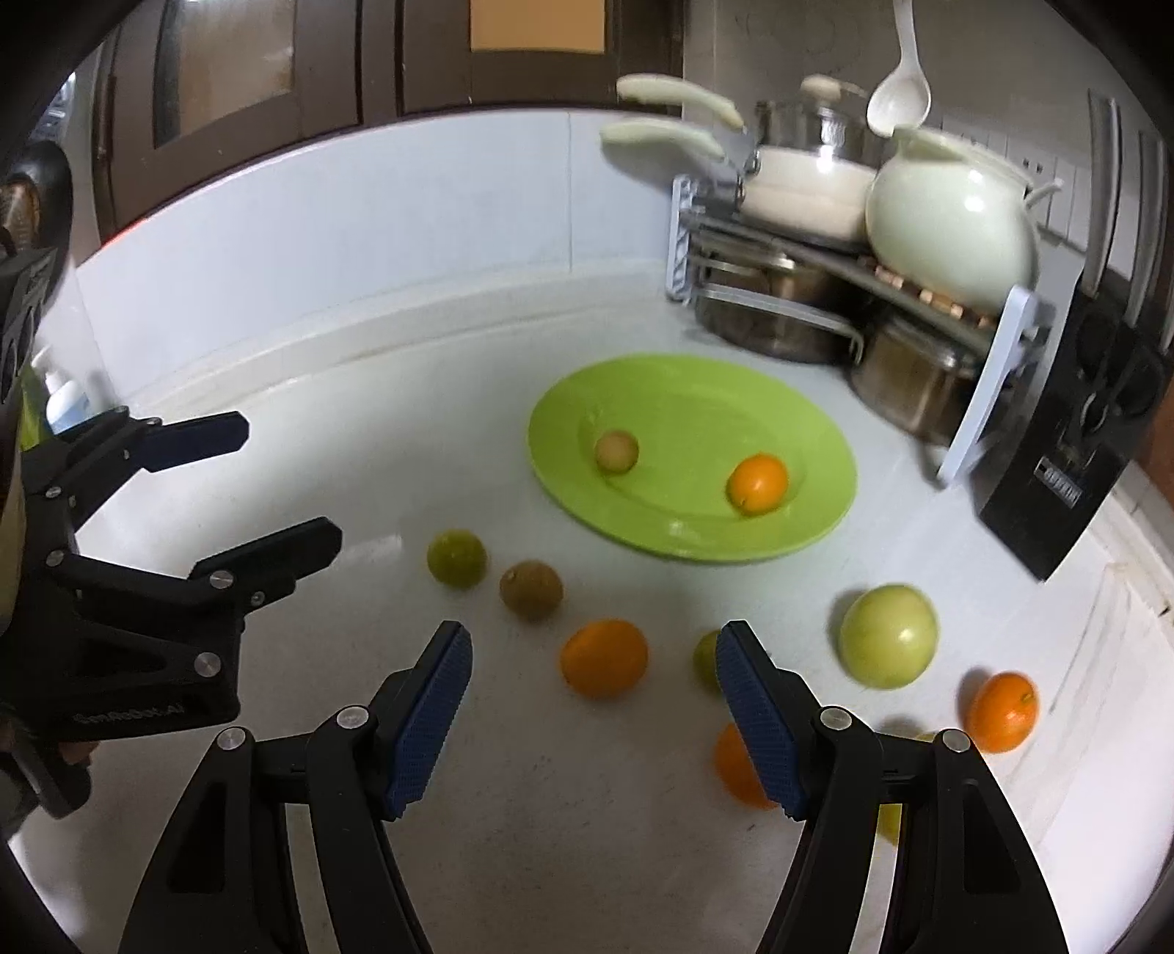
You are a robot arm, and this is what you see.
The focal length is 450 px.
After exchanging the two side halves of this picture, would the right half contain the pale green apple?
A. yes B. no
Answer: B.
Bucketing x into two bins where bin 0 is the left half, which does the pale green apple fall in, column 0 or column 1?
A. column 1 B. column 0
Answer: A.
